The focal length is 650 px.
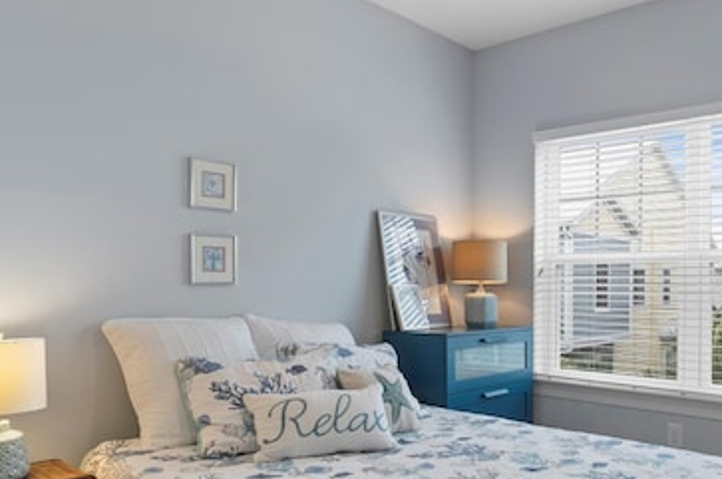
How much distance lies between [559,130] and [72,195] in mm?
2579

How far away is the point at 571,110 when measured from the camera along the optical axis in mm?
3778

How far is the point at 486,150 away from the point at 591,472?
2653mm

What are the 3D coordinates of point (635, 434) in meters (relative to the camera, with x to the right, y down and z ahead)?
(1.51, 1.07, 3.38)

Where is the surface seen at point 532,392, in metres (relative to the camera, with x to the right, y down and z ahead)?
(1.04, 0.93, 3.82)

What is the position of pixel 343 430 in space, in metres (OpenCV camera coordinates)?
(-0.06, 0.66, 2.26)

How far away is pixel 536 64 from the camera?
397cm

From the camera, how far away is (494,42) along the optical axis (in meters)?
4.18

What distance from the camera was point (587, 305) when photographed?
3.74 metres

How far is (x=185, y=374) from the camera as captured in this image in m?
2.41

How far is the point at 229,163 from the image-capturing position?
120 inches

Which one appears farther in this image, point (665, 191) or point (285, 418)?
point (665, 191)

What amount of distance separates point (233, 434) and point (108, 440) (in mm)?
681

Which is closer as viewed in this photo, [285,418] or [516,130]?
[285,418]

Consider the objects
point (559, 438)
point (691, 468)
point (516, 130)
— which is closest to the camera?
point (691, 468)

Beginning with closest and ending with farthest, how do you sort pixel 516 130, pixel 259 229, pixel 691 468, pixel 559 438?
pixel 691 468 < pixel 559 438 < pixel 259 229 < pixel 516 130

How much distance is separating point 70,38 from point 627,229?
9.25 feet

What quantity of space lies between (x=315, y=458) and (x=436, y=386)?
1229mm

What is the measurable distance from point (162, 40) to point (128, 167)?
0.56 m

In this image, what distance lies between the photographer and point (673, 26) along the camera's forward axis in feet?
11.0

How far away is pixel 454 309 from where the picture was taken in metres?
4.07

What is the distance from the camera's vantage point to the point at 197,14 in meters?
3.01

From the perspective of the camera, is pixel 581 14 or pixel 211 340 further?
pixel 581 14
